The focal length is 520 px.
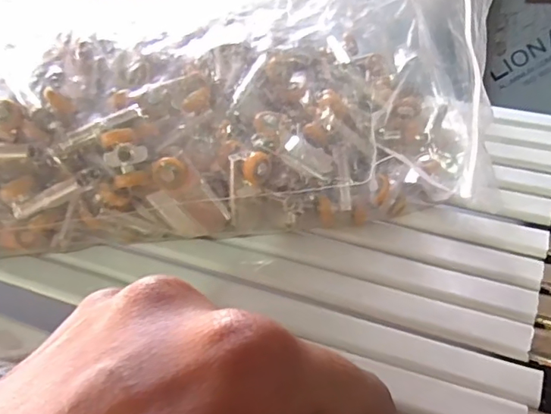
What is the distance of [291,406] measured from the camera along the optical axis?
0.098 m

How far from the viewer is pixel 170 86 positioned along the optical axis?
0.669 feet

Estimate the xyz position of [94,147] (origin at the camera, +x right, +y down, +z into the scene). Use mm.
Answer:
(-66, -20, 201)

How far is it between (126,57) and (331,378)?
159mm

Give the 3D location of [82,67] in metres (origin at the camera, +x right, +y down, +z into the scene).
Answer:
(-0.075, -0.053, 0.220)

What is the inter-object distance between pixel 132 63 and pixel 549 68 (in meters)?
1.736

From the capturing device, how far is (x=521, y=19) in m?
1.603

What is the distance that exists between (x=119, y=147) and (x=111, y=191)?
0.017 m

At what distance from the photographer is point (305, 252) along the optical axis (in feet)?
0.726

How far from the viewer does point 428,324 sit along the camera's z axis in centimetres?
18.8

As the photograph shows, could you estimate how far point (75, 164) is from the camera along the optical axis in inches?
8.07

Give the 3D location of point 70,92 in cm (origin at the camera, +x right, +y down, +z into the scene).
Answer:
(-7.8, -4.3, 21.5)

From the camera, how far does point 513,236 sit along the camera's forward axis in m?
0.216

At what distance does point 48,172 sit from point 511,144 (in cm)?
21.8

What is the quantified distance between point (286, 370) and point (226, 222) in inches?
4.91

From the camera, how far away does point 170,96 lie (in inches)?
7.97

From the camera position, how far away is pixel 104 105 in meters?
0.207

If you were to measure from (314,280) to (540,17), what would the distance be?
1.658m
